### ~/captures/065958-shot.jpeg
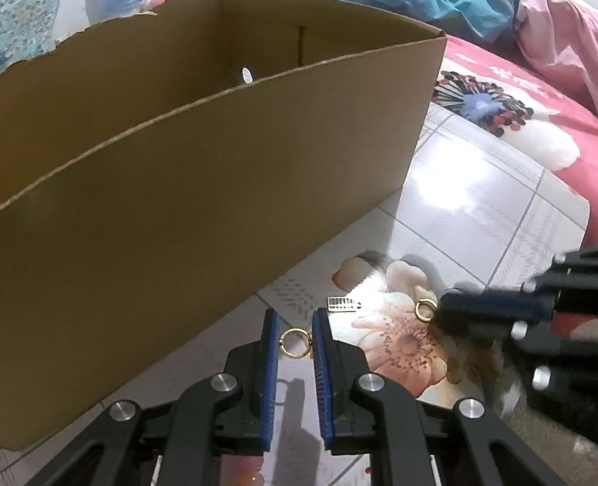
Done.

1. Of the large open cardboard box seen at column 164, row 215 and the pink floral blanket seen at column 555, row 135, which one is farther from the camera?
pink floral blanket
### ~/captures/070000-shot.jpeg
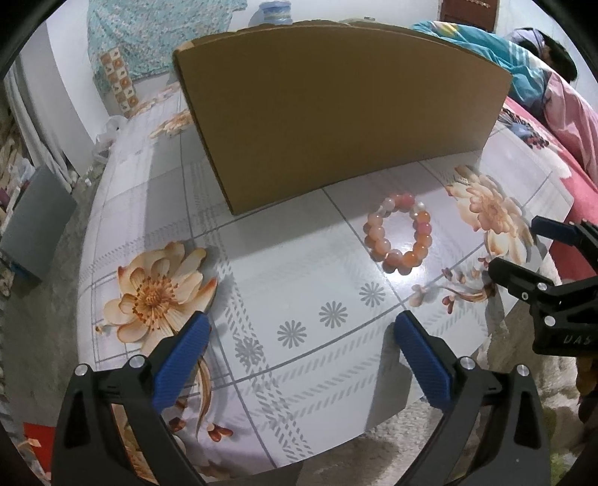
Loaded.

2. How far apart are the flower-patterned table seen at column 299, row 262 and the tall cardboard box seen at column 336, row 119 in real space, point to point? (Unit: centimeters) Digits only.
8.9
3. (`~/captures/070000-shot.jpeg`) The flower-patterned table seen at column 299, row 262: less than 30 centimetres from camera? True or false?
true
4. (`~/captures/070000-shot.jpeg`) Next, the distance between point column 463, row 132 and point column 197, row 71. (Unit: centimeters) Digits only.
23.1
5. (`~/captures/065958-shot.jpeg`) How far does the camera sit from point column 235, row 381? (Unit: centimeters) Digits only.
7.9
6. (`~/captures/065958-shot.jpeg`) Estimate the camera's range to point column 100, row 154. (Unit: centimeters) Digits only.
6.0
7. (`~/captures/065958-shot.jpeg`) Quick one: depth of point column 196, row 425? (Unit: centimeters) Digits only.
6.3
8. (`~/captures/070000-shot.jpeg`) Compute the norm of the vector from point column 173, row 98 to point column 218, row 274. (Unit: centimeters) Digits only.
44.2
